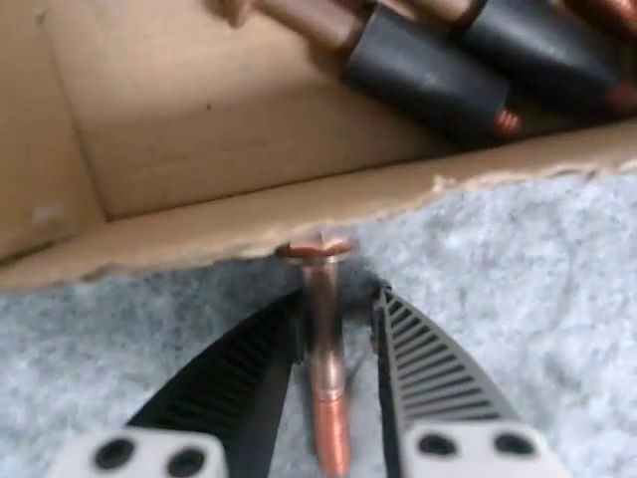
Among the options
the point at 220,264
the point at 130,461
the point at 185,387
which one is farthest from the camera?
the point at 220,264

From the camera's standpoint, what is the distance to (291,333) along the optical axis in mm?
110

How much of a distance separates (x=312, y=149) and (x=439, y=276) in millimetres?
48

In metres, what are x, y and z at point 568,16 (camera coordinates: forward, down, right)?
(0.095, -0.047, 0.053)

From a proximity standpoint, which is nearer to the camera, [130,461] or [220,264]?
[130,461]

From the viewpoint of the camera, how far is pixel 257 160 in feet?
0.355

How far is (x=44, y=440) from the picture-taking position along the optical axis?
0.121m

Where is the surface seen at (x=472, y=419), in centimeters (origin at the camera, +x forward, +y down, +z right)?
(8.0, 3.2, 2.7)

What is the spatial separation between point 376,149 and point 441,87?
0.021m

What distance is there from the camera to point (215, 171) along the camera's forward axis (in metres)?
0.108

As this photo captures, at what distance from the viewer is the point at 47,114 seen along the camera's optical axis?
9.6 centimetres

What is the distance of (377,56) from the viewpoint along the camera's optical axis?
3.63 inches

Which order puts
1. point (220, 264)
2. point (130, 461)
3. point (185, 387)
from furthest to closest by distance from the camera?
1. point (220, 264)
2. point (185, 387)
3. point (130, 461)

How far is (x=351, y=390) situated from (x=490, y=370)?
39mm

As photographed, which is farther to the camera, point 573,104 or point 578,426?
point 578,426

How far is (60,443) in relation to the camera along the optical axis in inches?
4.78

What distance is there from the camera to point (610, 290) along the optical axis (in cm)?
12.4

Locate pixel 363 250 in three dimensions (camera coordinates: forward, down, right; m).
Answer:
(0.117, 0.003, 0.012)

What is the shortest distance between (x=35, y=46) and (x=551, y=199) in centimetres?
12.8

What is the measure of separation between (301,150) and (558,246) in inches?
2.89

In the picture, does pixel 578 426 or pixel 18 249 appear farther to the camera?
pixel 578 426

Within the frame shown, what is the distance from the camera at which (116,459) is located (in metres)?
0.074

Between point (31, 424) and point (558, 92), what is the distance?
0.156 m
